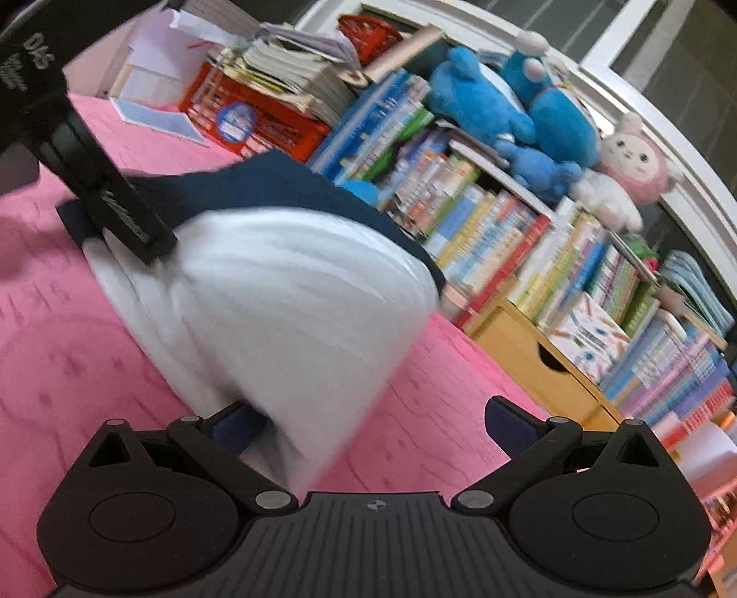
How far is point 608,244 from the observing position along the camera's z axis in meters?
0.474

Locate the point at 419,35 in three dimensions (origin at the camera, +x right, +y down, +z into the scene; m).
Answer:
(0.071, -0.464, 0.422)

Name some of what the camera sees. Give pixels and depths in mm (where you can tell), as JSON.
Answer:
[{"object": "wooden drawer box", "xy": [534, 363], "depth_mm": 472}, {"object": "white garment", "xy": [286, 294]}, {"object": "packed bookshelf", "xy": [506, 239], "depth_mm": 494}]

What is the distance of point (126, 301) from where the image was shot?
13.8 centimetres

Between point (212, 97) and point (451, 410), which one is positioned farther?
point (212, 97)

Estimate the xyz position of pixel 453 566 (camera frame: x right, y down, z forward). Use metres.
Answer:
(0.011, 0.036, 0.040)

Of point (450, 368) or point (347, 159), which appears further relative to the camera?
point (347, 159)

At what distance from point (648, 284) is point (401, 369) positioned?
0.492 m

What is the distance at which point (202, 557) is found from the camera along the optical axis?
3.7 cm

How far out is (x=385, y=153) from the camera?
49.1cm

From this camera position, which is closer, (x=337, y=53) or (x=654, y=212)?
(x=337, y=53)

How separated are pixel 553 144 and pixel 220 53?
63.2cm

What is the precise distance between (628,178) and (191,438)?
2.214 ft

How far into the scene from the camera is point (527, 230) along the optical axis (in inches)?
18.63

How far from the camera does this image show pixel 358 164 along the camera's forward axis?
0.497 metres

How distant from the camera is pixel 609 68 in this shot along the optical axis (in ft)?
1.468

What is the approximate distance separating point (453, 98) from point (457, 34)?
32.8 cm

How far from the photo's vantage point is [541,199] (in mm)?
492
